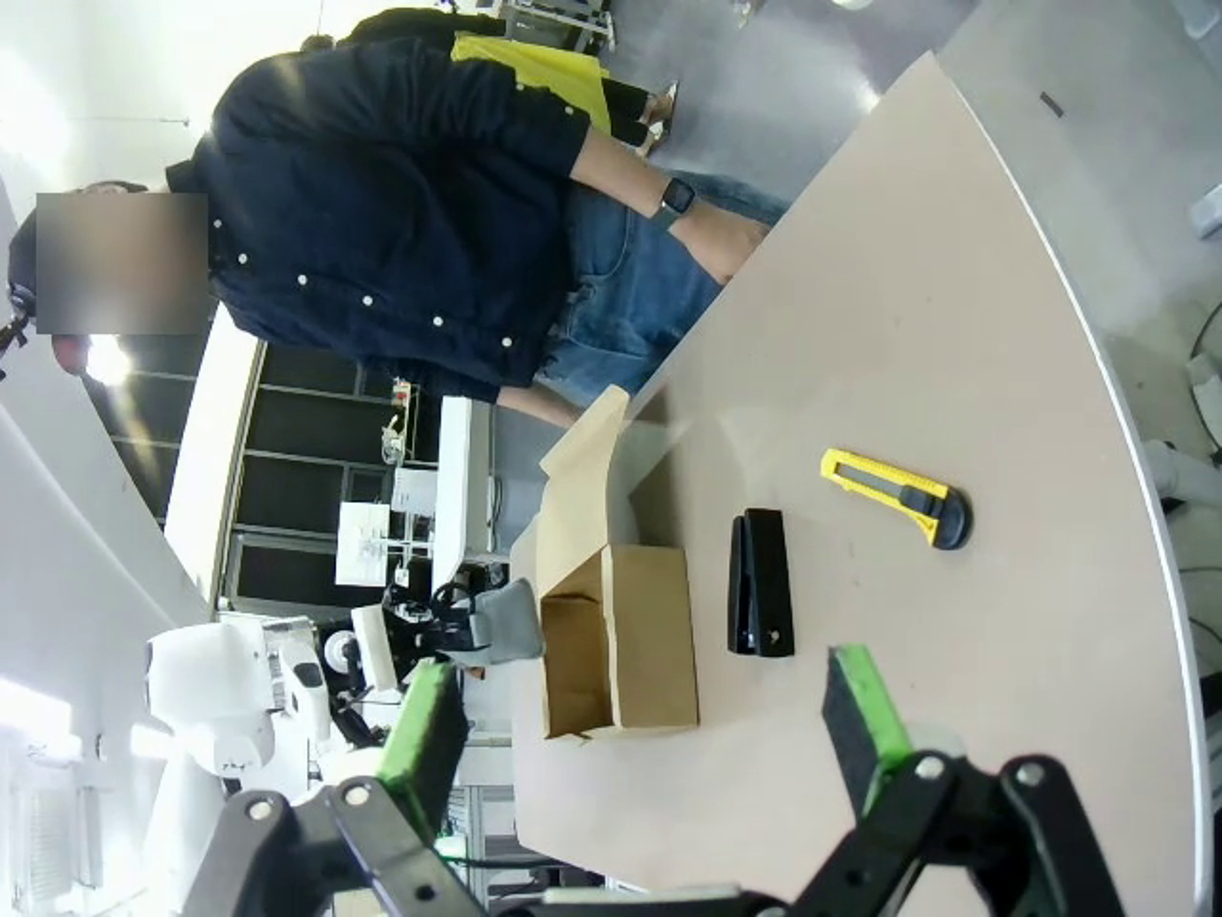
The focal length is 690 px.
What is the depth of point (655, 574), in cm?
67.7
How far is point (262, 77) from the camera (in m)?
0.65
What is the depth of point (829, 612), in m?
0.49
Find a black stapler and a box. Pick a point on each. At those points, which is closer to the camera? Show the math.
Black stapler: pixel (760, 612), depth ≈ 52.1 cm
Box: pixel (613, 593), depth ≈ 65.2 cm
Depths: 52.1 < 65.2
Closer to the camera: black stapler
